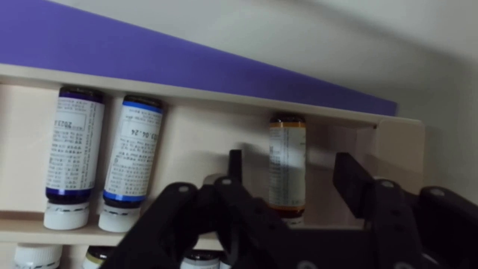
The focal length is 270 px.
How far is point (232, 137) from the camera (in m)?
0.190
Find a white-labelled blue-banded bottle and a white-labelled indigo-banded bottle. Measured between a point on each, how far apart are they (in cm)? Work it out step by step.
White-labelled blue-banded bottle: at (133, 153), depth ≈ 16.1 cm
White-labelled indigo-banded bottle: at (74, 145), depth ≈ 15.3 cm
Offset in the image plane ≈ 3.0 cm
Depth offset = 16.1 − 15.3 = 0.8 cm
Distance = √(offset in the image plane² + depth offset²) = √(3.0² + 0.8²) = 3.1 cm
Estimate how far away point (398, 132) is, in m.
0.187
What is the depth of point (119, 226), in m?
0.161
